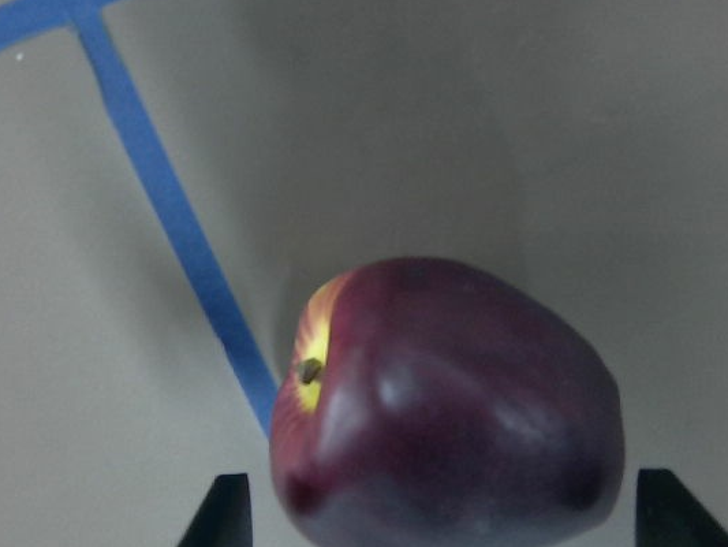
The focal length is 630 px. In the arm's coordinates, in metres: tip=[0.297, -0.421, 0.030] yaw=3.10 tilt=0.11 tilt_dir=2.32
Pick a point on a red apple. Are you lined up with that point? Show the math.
Red apple: at (448, 430)
Going straight down, the gripper lands at: (439, 485)
Error right in the image ≈ -0.002 m
Error up in the image ≈ 0.027 m
Image right, in the arm's axes = (cos(yaw), sin(yaw)) = (cos(3.10), sin(3.10)) = (-0.999, 0.042)
Image up, in the arm's axes = (-sin(yaw), cos(yaw)) = (-0.042, -0.999)
Move = error right · image right + error up · image up = -0.002 · (-0.999, 0.042) + 0.027 · (-0.042, -0.999) = (0.001, -0.027) m
New position = tip + move = (0.297, -0.421) + (0.001, -0.027) = (0.298, -0.448) m
Length of the move = √(0.001² + (-0.027)²) = 0.027 m
Lined up (within 0.02 m)? 0.027 ≥ 0.02, so no
